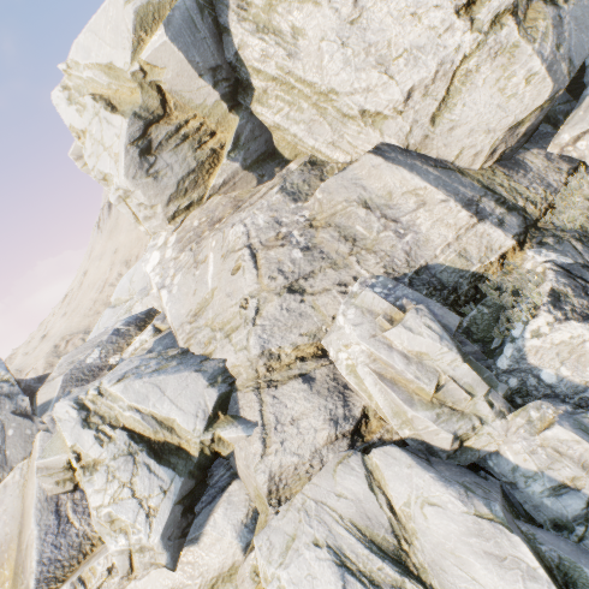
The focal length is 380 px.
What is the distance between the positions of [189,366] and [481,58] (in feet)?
38.4

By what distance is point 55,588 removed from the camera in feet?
28.7

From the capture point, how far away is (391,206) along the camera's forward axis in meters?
11.3

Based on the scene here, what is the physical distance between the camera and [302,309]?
10.5m

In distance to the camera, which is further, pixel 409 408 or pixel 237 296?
pixel 237 296

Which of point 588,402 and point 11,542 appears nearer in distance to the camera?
point 588,402

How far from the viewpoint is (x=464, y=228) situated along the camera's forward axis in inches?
399

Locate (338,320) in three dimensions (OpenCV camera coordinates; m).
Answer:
(0.97, 0.61, 8.58)

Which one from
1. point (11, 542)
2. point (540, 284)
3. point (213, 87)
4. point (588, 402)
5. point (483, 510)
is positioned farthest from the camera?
point (213, 87)

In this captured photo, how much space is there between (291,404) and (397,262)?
4.81m

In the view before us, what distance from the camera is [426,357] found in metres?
7.67

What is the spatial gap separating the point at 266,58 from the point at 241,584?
48.9ft

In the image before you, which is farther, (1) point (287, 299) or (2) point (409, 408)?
(1) point (287, 299)

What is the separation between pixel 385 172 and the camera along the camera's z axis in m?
11.7

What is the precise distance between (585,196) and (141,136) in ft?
48.1

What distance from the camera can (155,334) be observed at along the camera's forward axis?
524 inches

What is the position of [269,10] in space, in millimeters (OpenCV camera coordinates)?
(-807, -9133, 13175)

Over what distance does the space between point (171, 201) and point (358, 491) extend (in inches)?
503

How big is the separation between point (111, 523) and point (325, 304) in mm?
7370

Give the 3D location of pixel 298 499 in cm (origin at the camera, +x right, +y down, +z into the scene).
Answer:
(8, 436, 784)

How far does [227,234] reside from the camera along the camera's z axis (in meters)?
13.3

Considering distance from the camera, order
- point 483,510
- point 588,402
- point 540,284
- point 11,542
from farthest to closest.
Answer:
point 11,542 → point 540,284 → point 588,402 → point 483,510

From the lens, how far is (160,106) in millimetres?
14971
